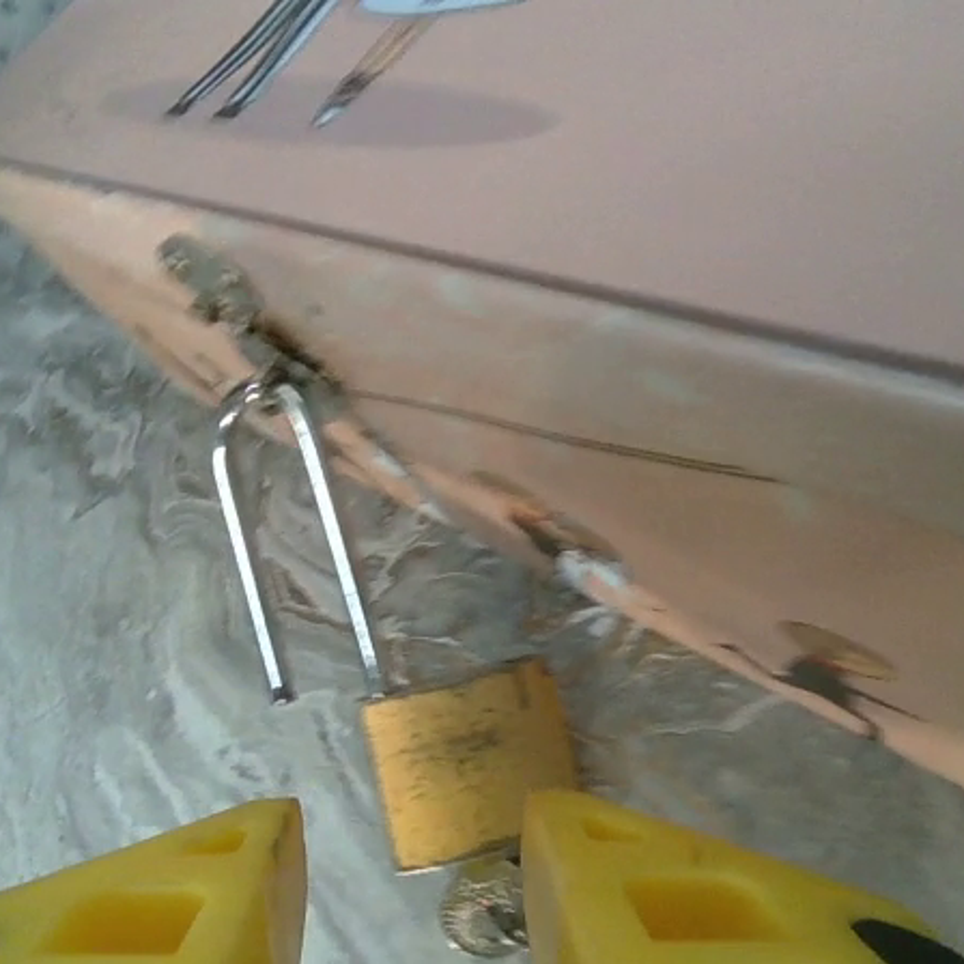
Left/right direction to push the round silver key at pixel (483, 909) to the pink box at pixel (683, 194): right.
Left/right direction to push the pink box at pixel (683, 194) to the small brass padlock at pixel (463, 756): left.
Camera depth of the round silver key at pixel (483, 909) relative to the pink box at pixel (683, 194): farther.
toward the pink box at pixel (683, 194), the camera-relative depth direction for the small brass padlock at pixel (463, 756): closer
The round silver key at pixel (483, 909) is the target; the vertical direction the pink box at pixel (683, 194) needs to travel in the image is down.
